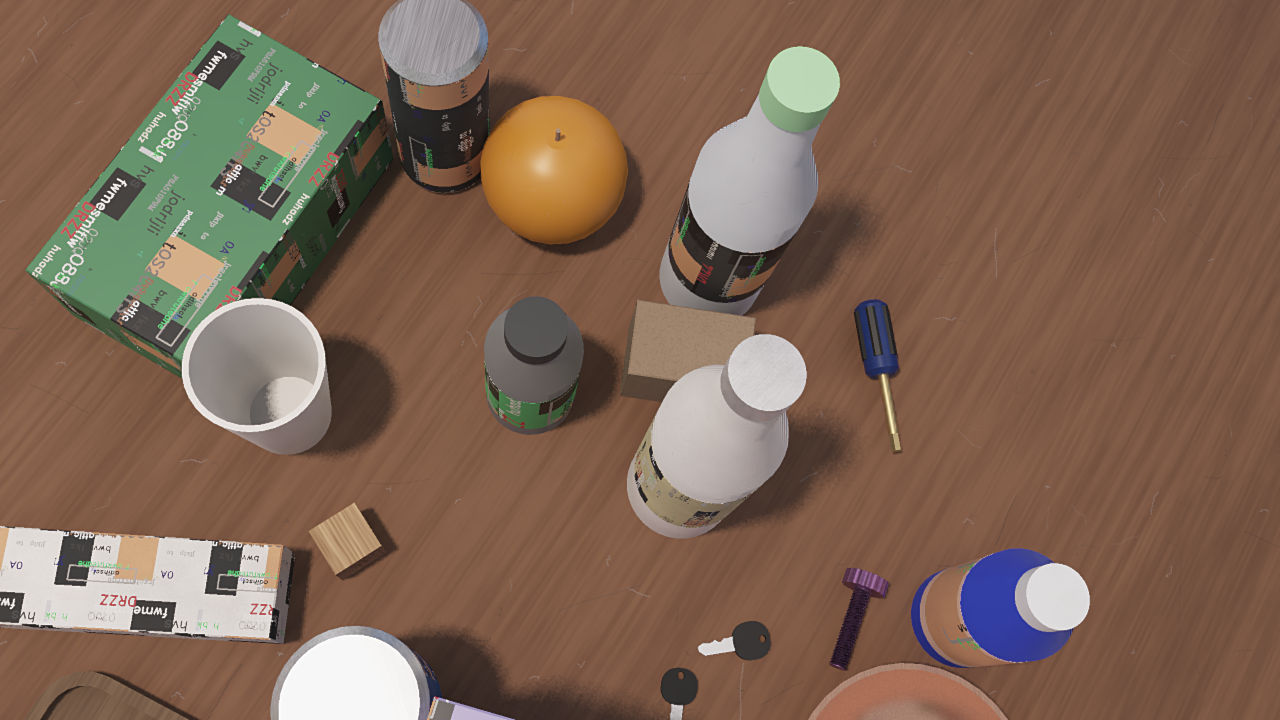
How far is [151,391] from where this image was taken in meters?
0.654

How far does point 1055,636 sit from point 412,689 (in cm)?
29.7

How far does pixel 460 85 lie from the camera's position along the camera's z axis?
1.933 ft

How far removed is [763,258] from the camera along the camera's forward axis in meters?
0.603

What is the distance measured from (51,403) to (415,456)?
0.196 m

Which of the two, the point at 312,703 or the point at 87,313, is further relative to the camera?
the point at 87,313

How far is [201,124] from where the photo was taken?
624mm

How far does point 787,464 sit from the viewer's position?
2.238ft

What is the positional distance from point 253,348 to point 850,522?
33.7 centimetres

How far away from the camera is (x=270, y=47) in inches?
25.23

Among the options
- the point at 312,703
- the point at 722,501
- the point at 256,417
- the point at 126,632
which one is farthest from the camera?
the point at 256,417

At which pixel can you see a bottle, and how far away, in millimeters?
(716, 438), 500 millimeters

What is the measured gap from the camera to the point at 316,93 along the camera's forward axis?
0.636 m

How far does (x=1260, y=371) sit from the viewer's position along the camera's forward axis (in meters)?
0.732

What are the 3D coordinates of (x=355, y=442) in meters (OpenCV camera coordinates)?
(-0.156, 0.045, 0.659)

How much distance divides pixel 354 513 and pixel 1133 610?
0.435m

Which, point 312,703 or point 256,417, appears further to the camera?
point 256,417

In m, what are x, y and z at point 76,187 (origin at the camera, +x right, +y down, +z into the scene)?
(-0.320, -0.098, 0.682)
